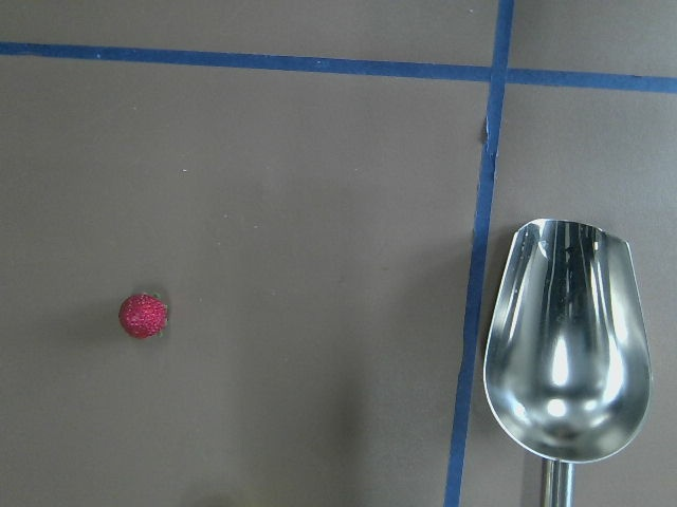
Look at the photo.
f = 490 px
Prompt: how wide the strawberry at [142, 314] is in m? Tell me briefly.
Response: The strawberry at [142, 314]: about 0.031 m.

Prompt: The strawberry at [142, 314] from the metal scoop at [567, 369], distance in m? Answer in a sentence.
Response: My estimate is 0.280 m.

